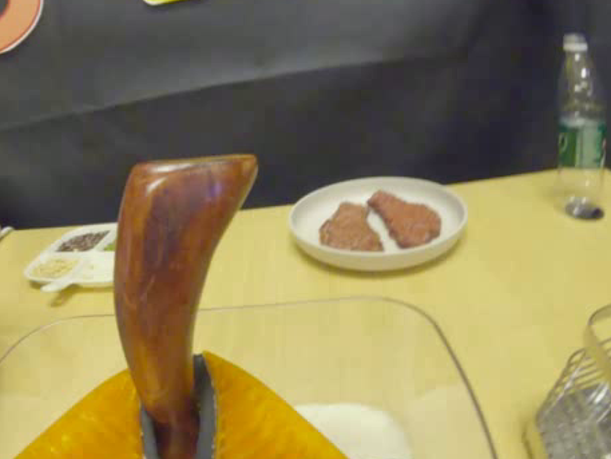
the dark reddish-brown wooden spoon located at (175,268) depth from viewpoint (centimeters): 8.8
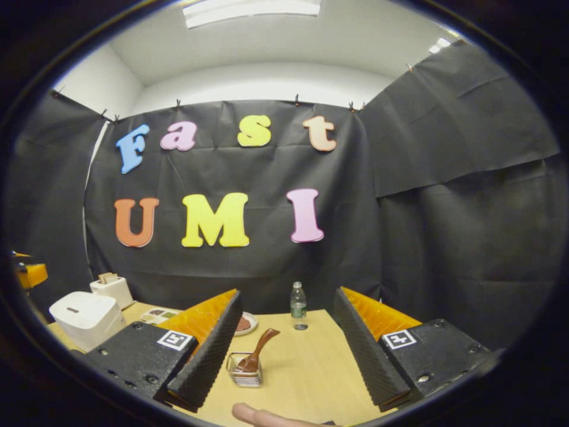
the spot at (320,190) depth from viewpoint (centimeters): 101.2
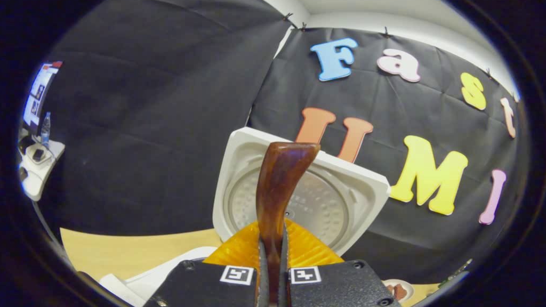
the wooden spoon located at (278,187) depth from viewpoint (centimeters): 9.5
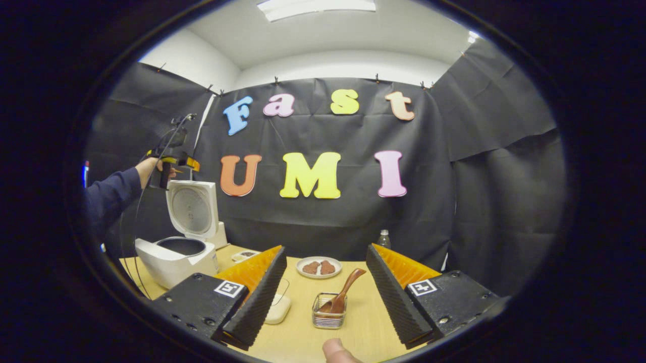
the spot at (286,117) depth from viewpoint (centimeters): 99.8
